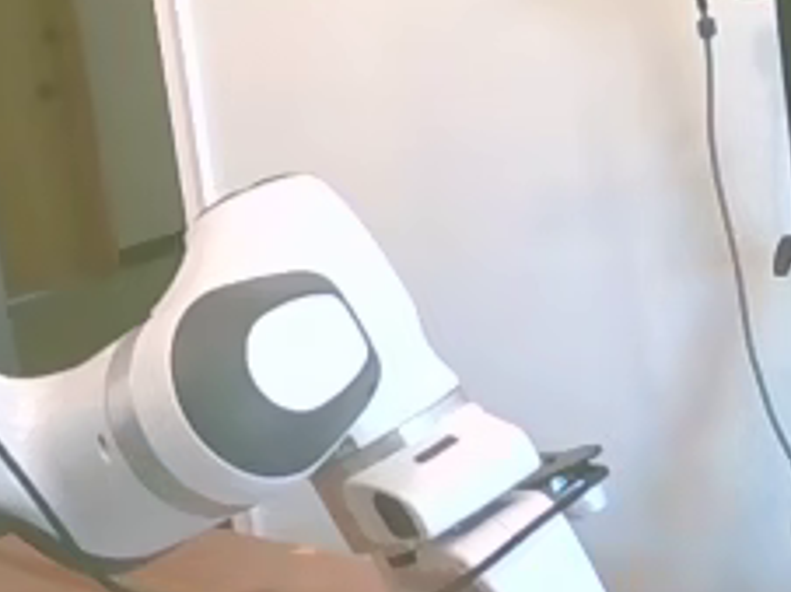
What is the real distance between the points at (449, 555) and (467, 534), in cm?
1.2
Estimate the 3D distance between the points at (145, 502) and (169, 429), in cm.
4.9
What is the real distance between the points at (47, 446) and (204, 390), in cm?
10.6
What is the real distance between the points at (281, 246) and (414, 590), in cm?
20.2
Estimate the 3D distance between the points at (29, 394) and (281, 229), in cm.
14.0
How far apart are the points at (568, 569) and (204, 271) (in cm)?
20.1
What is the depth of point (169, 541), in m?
0.621
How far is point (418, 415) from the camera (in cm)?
63.2
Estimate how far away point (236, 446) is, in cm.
55.3
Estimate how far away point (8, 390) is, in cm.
63.3
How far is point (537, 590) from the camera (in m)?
0.572
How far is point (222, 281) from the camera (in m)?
0.592
